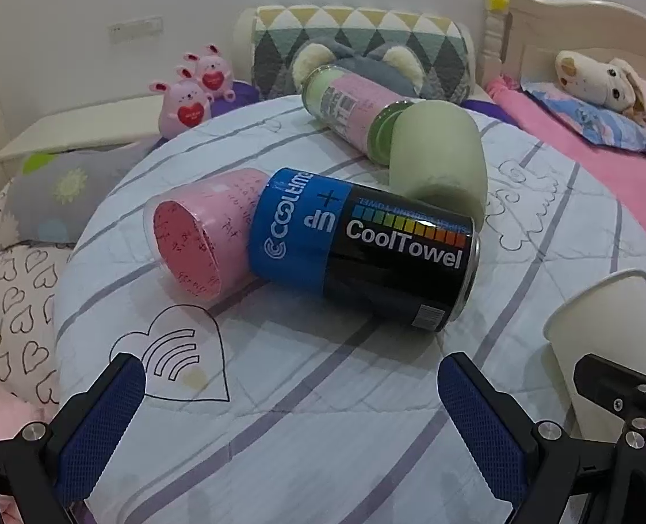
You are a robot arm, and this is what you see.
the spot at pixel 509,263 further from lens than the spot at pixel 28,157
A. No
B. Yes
A. No

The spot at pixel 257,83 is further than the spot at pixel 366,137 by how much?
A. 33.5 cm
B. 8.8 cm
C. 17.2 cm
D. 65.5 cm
D. 65.5 cm

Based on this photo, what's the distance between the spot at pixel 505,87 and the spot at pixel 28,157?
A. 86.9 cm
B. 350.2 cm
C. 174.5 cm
C. 174.5 cm

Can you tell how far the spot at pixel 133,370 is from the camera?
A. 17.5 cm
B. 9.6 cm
B. 9.6 cm

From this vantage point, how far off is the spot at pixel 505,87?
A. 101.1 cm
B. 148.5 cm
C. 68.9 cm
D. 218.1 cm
A. 101.1 cm

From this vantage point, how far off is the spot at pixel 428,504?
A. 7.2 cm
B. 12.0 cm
B. 12.0 cm

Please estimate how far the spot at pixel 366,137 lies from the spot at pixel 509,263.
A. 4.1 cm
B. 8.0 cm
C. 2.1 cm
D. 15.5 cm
D. 15.5 cm

